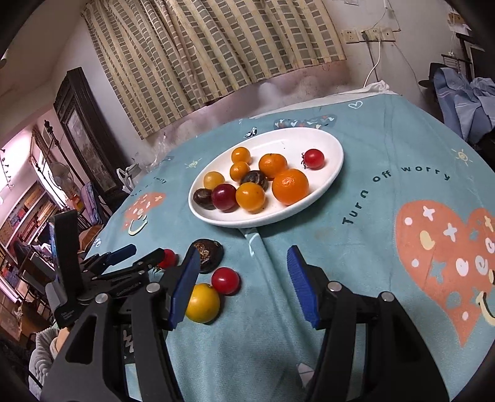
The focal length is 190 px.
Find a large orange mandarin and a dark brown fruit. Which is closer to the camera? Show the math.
Large orange mandarin: at (289, 186), depth ≈ 21.4 cm
Dark brown fruit: at (201, 196), depth ≈ 28.3 cm
Depths: 21.4 < 28.3
Closer to the camera: large orange mandarin
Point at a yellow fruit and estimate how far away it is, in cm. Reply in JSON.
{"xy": [203, 307], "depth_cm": 15.3}
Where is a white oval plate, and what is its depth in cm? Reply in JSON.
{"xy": [289, 143], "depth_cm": 36.0}
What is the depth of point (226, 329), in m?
0.150
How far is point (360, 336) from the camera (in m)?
0.095
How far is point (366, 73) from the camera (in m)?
0.726
